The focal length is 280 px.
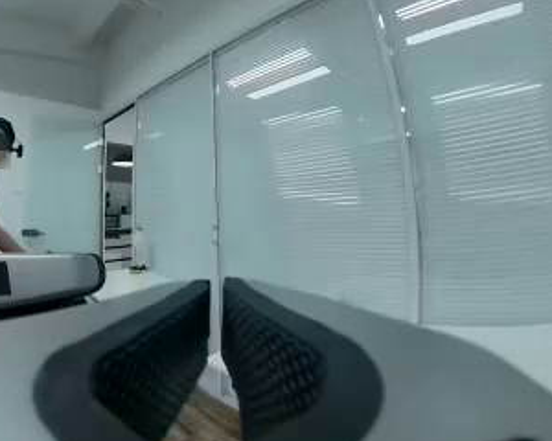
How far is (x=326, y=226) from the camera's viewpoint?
136.9 cm

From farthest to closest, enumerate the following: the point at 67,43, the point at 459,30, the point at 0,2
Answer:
1. the point at 67,43
2. the point at 0,2
3. the point at 459,30

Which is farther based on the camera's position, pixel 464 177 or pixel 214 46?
pixel 214 46

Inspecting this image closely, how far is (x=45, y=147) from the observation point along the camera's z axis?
2.442 meters

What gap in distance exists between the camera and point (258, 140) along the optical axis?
1556 millimetres

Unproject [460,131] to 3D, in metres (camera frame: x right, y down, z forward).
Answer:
(0.738, -0.302, 0.999)

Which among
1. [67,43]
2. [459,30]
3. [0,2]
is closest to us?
[459,30]

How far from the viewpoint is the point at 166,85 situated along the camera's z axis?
2.066 m

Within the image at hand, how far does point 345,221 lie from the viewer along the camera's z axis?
1315mm

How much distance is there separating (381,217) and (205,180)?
3.734 ft

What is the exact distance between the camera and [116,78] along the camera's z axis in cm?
264.1

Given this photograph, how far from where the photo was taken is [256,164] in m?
1.573

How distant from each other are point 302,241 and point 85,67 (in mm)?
3559

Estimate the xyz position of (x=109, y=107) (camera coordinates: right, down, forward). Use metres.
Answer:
(-2.001, -1.303, 2.755)

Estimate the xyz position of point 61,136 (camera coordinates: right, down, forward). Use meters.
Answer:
(-2.544, -0.882, 2.583)

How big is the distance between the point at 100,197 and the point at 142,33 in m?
2.058

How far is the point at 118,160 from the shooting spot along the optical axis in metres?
3.072

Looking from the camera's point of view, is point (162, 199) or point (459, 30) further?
point (162, 199)

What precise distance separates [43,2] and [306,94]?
3.174 meters

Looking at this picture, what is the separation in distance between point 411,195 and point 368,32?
2.536 ft

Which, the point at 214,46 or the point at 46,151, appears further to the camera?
the point at 46,151

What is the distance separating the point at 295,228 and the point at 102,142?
114.62 inches

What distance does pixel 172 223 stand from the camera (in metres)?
2.074
